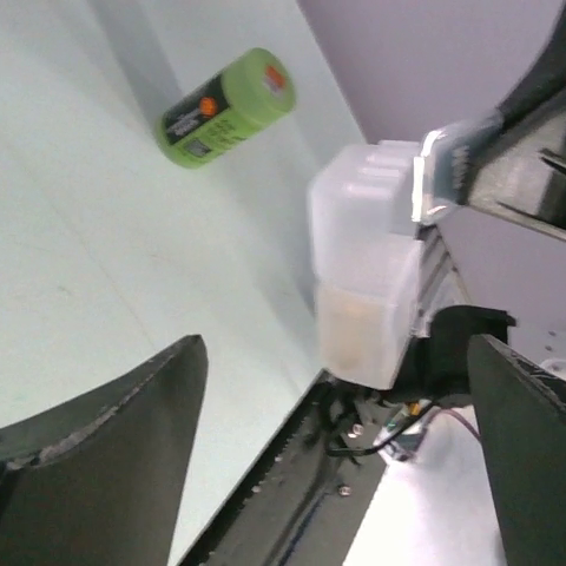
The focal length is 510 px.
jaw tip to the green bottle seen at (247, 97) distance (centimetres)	25.4
